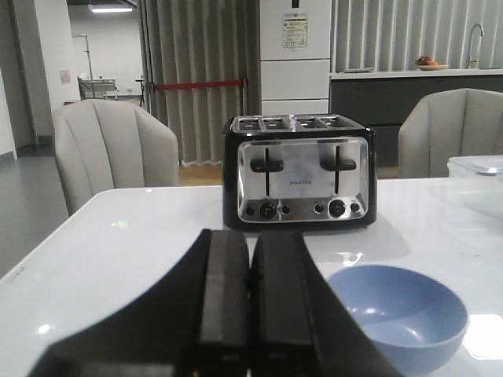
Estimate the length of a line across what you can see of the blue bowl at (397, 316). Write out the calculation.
Real size ≈ 12.9 cm
Edge pixels: (367, 264), (450, 358)
Size in the image = √((450 − 367)² + (358 − 264)²) = 125 px
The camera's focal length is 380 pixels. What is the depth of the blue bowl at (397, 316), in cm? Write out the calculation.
Distance = focal length × real size / size in the image = 380 × 12.9 / 125 = 39.2 cm
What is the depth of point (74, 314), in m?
0.46
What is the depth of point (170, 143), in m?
1.64
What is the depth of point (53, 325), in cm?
44.0
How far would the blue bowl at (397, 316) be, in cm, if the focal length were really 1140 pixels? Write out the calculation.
Distance = focal length × real size / size in the image = 1140 × 12.9 / 125 = 117.6 cm
